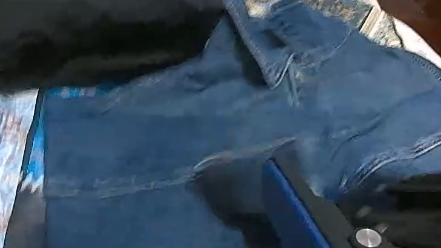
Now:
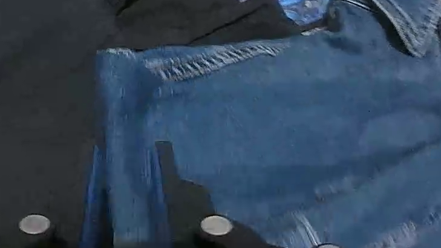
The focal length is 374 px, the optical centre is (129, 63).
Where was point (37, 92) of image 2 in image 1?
out of view
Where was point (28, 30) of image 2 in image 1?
out of view
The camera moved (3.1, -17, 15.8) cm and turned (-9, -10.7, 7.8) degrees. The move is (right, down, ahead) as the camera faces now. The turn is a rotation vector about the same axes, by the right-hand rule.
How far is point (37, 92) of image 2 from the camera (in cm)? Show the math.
In image 1: out of view, so can't triangulate
Estimated depth ≈ 20.6 cm
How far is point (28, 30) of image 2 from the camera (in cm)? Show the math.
In image 1: out of view, so can't triangulate
Estimated depth ≈ 23.8 cm
